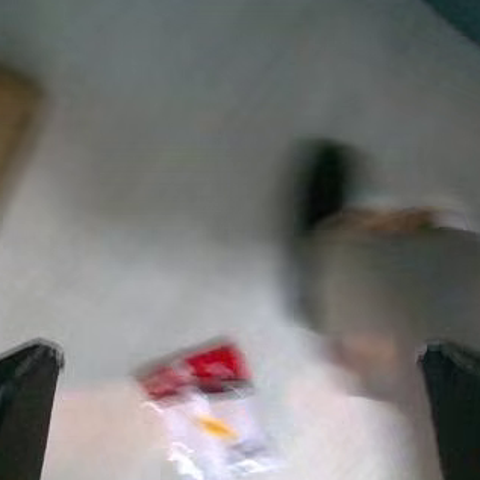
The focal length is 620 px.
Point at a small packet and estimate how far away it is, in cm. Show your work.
Position in the image: (199, 389)
Endpoints: (166, 434), (253, 405)
Apparent size = sqrt((253 - 166)**2 + (434 - 405)**2) = 92 px
Real size ~ 9.9 cm
Depth = focal length * real size / apparent size = 620 * 9.9 / 92 = 66.7 cm
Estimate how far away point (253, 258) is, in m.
0.610
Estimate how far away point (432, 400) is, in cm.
11.2
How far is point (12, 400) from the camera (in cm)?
8.5
